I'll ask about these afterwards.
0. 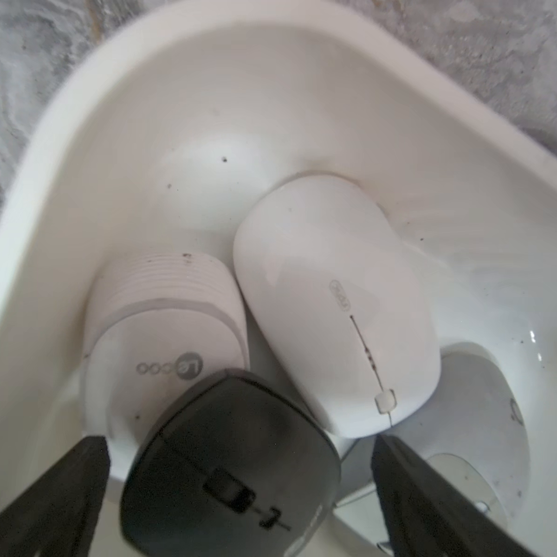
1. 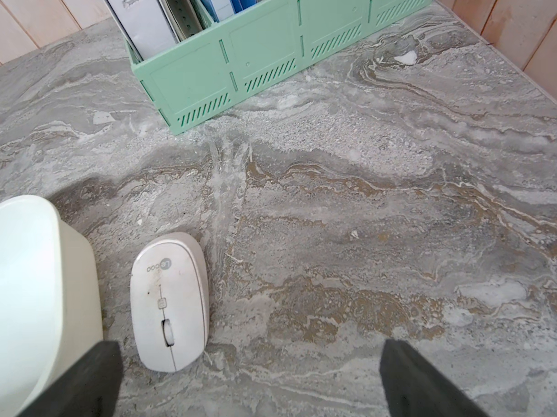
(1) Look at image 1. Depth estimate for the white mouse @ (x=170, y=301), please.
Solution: 0.231 meters
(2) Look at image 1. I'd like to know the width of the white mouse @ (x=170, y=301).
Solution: 0.061 meters
